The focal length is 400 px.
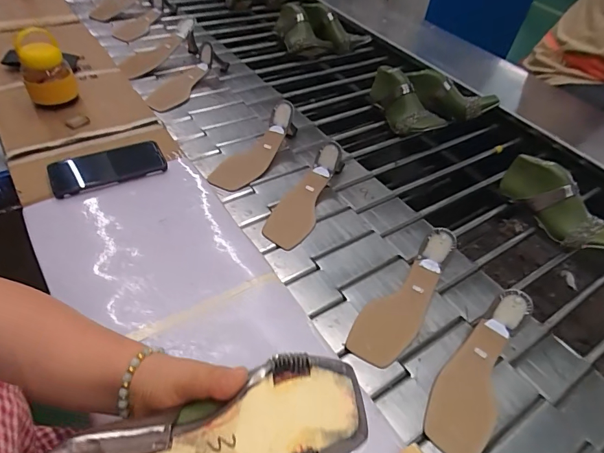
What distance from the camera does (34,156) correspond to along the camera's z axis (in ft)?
2.052

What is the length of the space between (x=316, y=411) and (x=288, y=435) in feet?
0.093

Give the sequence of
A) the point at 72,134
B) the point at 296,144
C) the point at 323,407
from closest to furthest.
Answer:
the point at 323,407, the point at 72,134, the point at 296,144

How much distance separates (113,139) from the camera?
0.672 m

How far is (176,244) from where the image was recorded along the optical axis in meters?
0.556

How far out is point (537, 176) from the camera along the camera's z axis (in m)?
0.720

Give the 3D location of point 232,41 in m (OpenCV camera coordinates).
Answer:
(-0.201, -0.540, 1.173)

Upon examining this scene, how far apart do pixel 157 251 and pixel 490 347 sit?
455 millimetres

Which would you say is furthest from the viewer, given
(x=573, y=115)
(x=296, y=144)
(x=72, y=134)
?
(x=573, y=115)

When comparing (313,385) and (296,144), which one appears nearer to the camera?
(313,385)

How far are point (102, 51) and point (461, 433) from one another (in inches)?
38.41

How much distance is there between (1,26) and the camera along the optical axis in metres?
0.910

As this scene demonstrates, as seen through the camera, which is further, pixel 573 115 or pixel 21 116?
pixel 573 115

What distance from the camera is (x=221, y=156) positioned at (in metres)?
0.757

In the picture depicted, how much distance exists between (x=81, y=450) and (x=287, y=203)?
1.587 ft

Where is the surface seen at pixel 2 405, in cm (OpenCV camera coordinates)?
(-18.8, 11.2, 25.4)

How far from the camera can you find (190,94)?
899 mm

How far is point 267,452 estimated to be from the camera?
0.250 metres

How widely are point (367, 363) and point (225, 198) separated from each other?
0.350 metres

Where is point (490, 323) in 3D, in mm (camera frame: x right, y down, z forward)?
(245, 126, 529)

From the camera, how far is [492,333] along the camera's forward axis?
20.66 inches

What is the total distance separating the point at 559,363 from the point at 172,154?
2.146 ft

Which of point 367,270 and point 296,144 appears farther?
point 296,144
